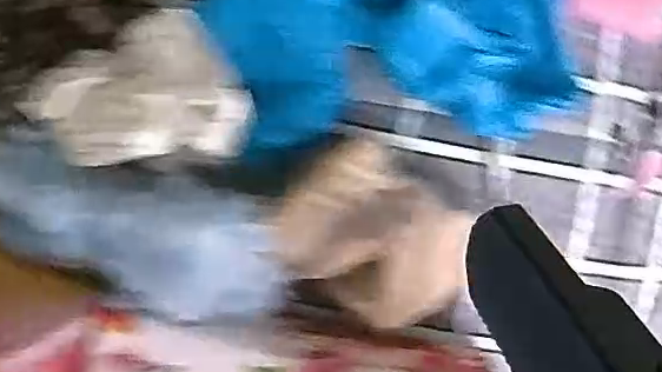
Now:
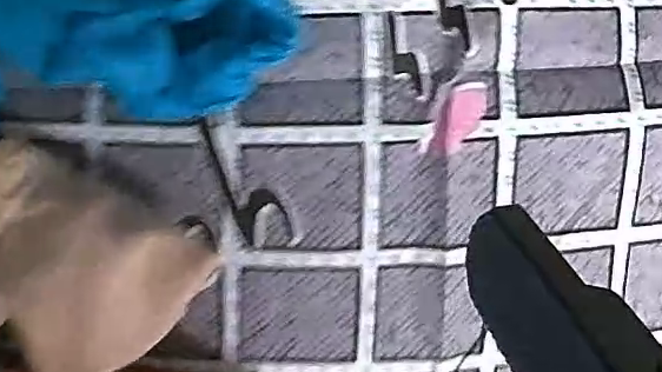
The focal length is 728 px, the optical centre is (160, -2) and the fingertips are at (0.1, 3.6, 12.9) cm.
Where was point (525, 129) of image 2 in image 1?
out of view
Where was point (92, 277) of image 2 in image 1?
[427, 240]
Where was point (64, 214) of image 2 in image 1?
[414, 192]
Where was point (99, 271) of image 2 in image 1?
[432, 236]
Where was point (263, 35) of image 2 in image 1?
[557, 91]
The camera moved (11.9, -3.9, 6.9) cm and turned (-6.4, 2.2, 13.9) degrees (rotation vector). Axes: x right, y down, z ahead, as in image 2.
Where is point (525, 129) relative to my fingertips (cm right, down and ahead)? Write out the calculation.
Match in image 1: out of view, so can't triangulate
Depth ≈ 19.4 cm
Right of the camera ≈ 10.8 cm
Down from the camera ≈ 3.9 cm
Offset = (right, down, depth) − fingertips = (10.8, 3.9, 19.4) − (0.1, 3.6, 12.9) = (10.7, 0.3, 6.5) cm
Between the fingers? no
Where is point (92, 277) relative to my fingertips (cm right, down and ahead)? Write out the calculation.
Match in image 1: (427, 240)
Lens distortion: too large to triangulate
Depth ≈ 17.6 cm
Right of the camera ≈ -1.8 cm
Down from the camera ≈ 7.1 cm
Offset = (right, down, depth) − fingertips = (-1.8, 7.1, 17.6) − (0.1, 3.6, 12.9) = (-1.9, 3.5, 4.7) cm
Between the fingers? no
